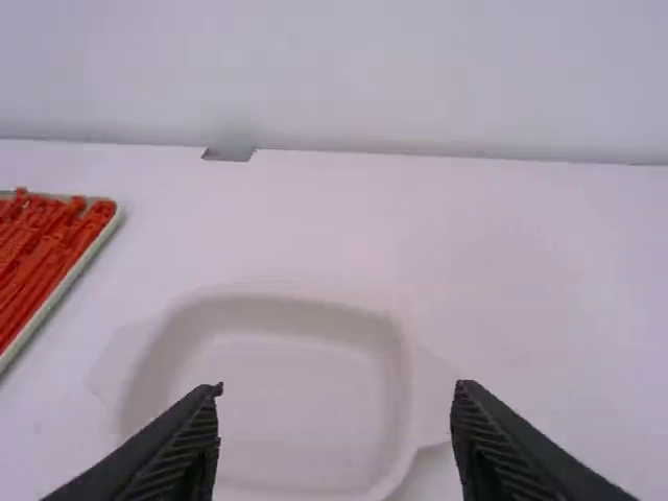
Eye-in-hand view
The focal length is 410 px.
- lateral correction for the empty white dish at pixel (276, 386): left
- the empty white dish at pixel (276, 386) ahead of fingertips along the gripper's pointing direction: 157 mm
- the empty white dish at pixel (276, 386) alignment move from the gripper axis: 45 mm to the left, 144 mm down
